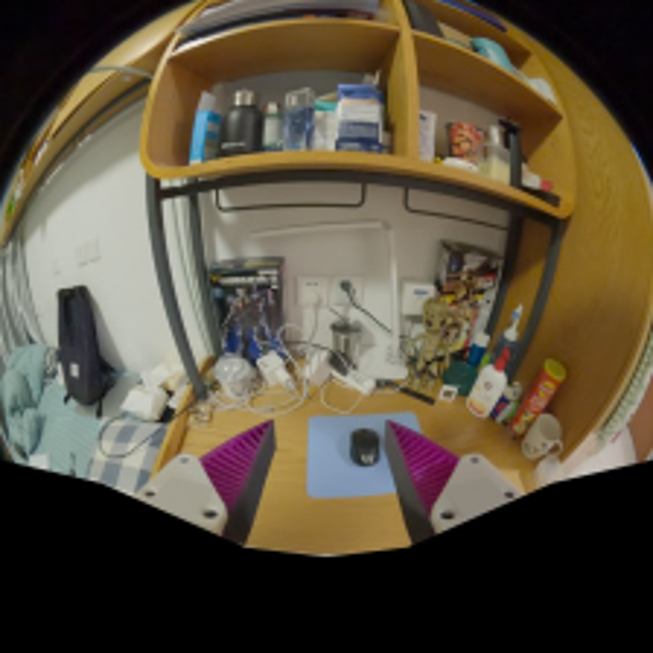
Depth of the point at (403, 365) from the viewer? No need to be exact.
724 mm

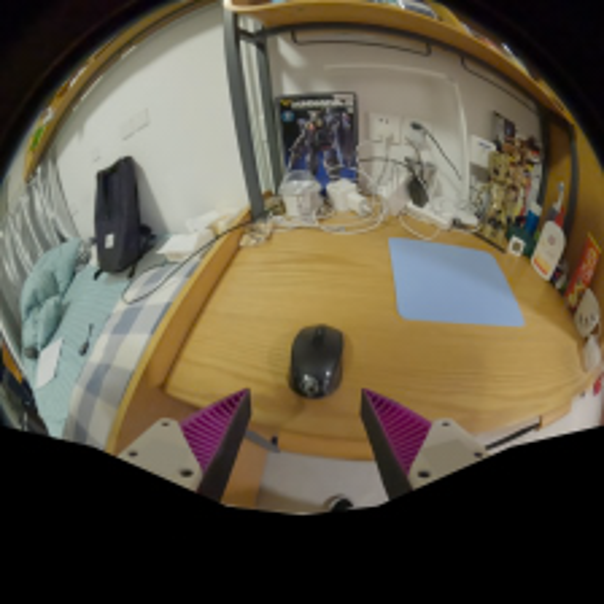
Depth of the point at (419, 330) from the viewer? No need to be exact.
300 mm

